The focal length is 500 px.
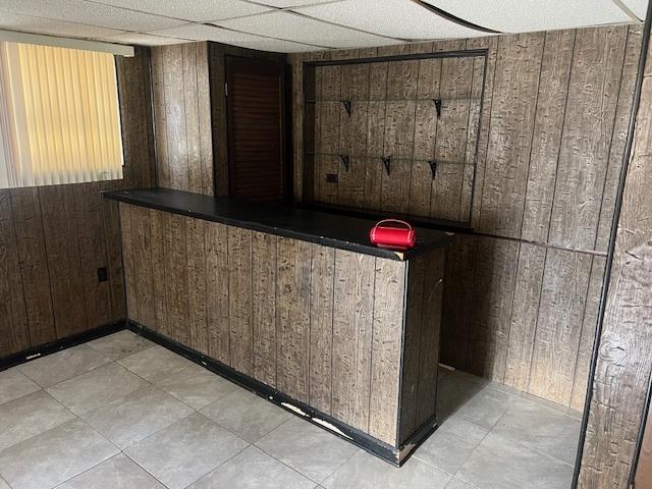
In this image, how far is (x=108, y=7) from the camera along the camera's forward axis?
2.24 meters

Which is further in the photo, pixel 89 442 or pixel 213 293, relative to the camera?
pixel 213 293

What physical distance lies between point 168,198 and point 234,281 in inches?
35.1

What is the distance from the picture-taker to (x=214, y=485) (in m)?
2.31

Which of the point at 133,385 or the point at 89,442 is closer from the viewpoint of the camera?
the point at 89,442

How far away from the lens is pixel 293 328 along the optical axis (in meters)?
2.77

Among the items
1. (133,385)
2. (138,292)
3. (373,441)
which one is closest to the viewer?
(373,441)

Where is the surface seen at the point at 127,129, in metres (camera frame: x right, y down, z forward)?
(-1.44, -0.83, 3.64)

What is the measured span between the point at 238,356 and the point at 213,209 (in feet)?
3.04

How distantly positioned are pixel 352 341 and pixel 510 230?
1223mm

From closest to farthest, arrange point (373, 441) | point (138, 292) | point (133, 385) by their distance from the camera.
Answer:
point (373, 441) → point (133, 385) → point (138, 292)

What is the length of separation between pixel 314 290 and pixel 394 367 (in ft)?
1.87

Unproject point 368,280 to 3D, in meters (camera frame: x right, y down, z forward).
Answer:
(0.20, 0.17, 2.40)

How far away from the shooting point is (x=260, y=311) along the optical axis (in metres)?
2.93

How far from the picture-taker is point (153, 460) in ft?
8.09

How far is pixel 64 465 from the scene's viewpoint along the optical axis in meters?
2.42

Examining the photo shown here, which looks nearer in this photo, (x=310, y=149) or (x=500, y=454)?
(x=500, y=454)

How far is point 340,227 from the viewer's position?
2695mm

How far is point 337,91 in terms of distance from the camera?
374 centimetres

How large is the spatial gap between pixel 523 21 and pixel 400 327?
1.57 m

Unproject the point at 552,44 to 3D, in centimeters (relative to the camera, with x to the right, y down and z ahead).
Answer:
(121, -107, 268)

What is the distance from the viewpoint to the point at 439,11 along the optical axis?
7.19 ft

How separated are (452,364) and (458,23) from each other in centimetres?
213
